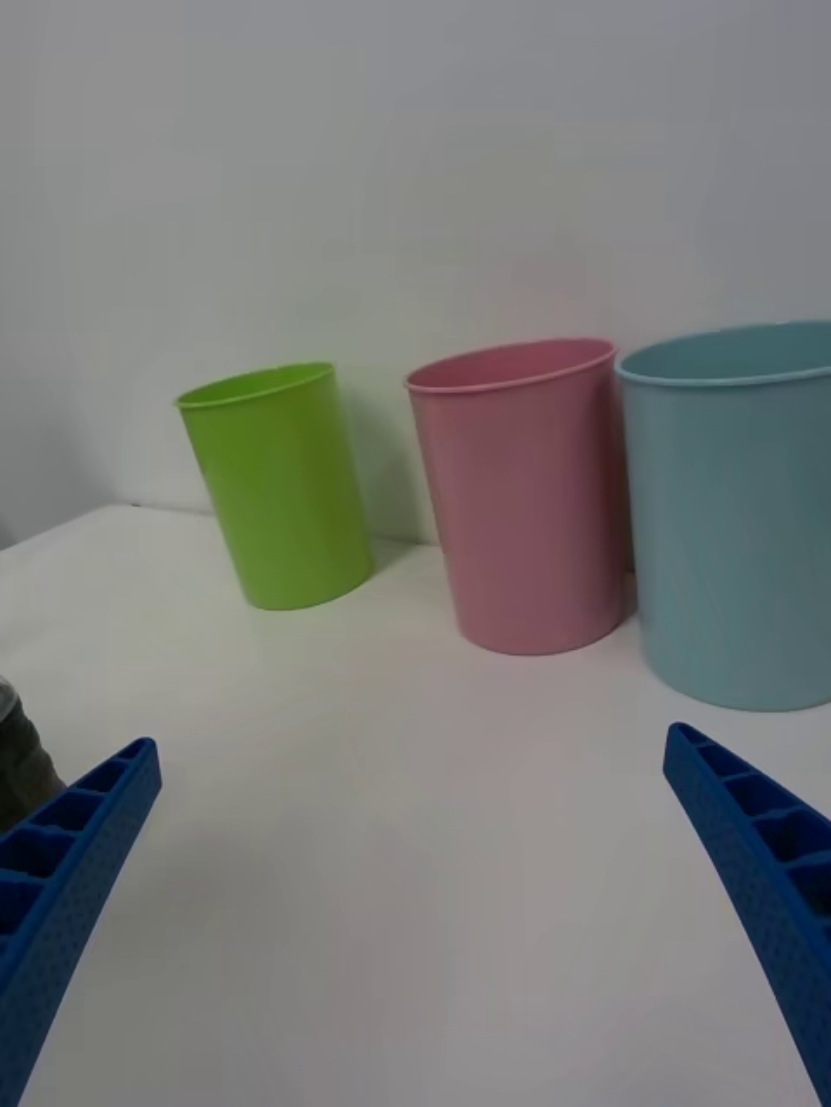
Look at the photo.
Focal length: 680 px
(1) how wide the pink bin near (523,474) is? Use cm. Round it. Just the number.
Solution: 14
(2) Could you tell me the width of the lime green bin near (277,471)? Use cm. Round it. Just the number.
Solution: 14
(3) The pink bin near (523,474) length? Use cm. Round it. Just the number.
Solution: 26
